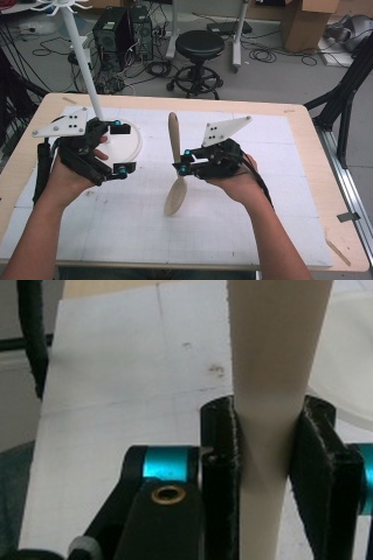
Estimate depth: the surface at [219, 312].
It's 0.471 m away.
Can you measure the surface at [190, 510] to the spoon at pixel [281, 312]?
~0.036 m
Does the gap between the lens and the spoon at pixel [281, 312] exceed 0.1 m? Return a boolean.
false
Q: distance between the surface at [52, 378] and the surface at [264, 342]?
roughly 0.375 m
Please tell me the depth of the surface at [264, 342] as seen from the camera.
Somewhere near 0.072 m.
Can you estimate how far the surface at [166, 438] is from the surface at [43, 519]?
My estimate is 0.114 m.
